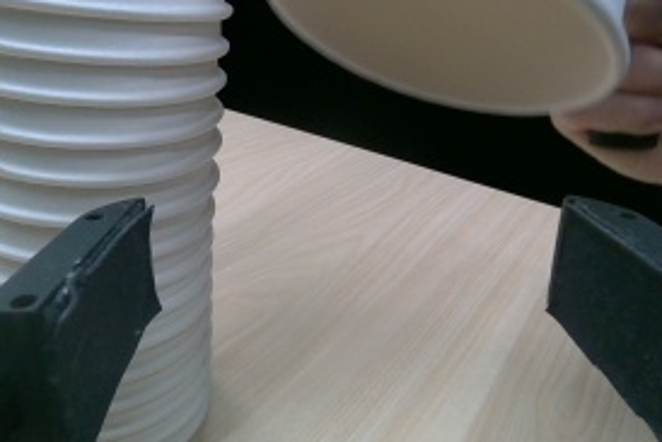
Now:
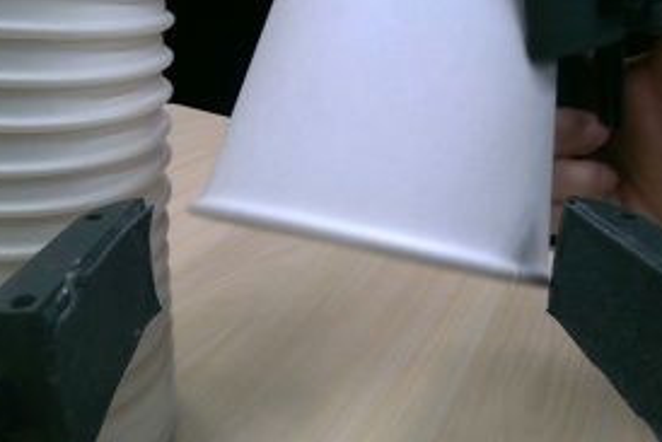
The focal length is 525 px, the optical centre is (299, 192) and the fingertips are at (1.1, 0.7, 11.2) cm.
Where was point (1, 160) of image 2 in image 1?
[70, 132]
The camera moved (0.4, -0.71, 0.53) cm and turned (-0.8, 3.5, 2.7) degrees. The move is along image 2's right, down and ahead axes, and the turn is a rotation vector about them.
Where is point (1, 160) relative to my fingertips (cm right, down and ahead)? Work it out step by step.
Match in image 1: (70, 132)
Lens distortion: small
Without the rotation = (70, 132) rotated by (0.8, -3.5, -2.7) degrees = (27, 135)
Shift in x = 27 - 1 = 26 px
Pixels from centre = 27 - 299 = -272 px
Depth = (focal length * move right - pixels from centre * move ahead) / shift = (525 * 0.4 - (-272) * 0.53) / 26 = (210 - (-144.16)) / 26 = 354.16 / 26 = 13.6 cm
Right of the camera = (x - centre x) * depth / focal length = (1 - 299) * 13.6 / 525 = -7.7 cm
Down from the camera = (y - centre y) * depth / focal length = (160 - 192) * 13.6 / 525 = -0.8 cm
Offset = (right, down, depth) - fingertips = (-7.7, -0.8, 13.6) - (1.1, 0.7, 11.2) = (-8.8, -1.5, 2.4) cm
Is that point where the fingertips would close? no
